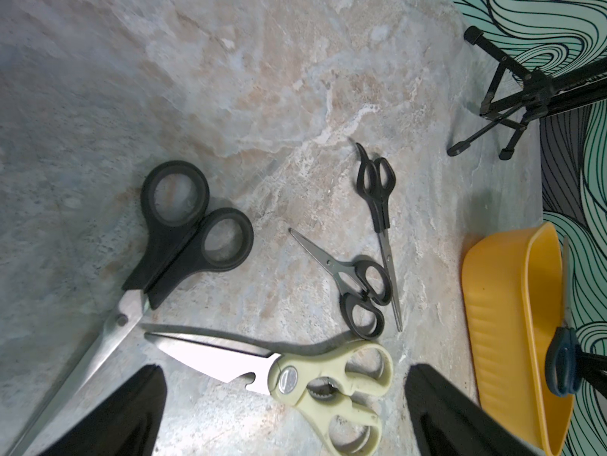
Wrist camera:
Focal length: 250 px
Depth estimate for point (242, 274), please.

Approximately 15.4 centimetres

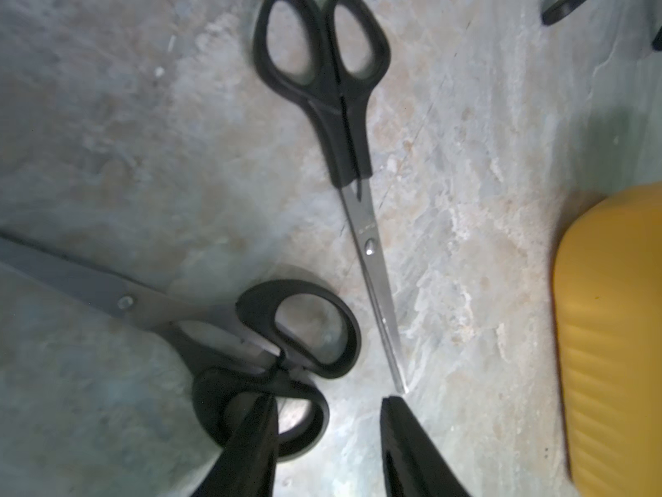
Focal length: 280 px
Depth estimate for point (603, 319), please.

Approximately 16.3 centimetres

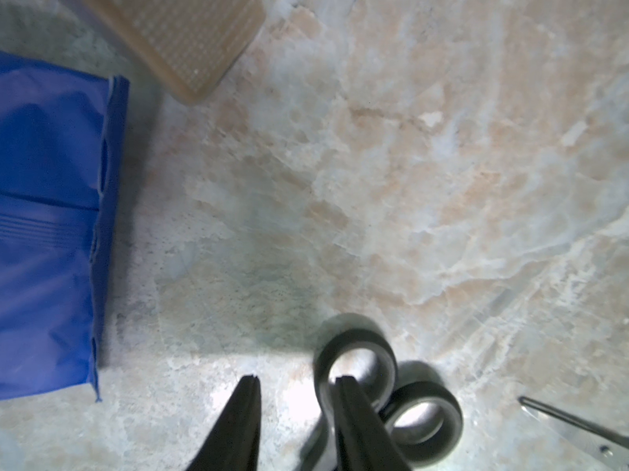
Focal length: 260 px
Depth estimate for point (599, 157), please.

Approximately 10.9 centimetres

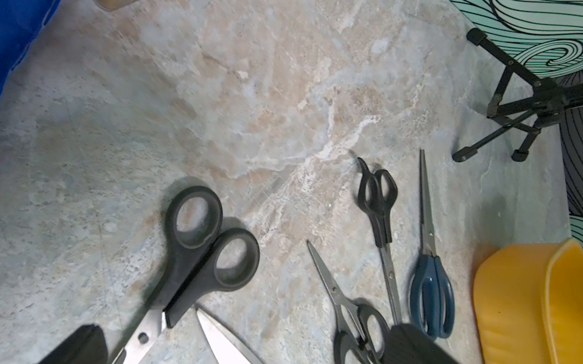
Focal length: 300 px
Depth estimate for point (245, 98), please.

Approximately 19.8 centimetres

